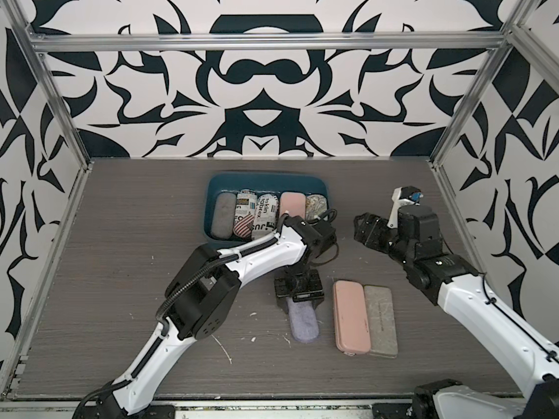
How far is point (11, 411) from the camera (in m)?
0.79
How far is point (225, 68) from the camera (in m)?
1.03
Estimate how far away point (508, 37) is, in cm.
91.6
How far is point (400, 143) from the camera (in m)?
1.24
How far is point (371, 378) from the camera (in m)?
0.82
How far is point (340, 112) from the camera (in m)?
1.14
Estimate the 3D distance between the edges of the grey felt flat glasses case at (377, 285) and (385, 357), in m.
0.16
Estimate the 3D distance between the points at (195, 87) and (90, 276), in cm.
59.4
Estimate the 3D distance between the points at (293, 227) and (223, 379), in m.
0.38
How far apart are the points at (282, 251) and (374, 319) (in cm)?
36.9
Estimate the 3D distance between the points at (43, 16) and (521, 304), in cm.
137.3
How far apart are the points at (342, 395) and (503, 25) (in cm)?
97.0
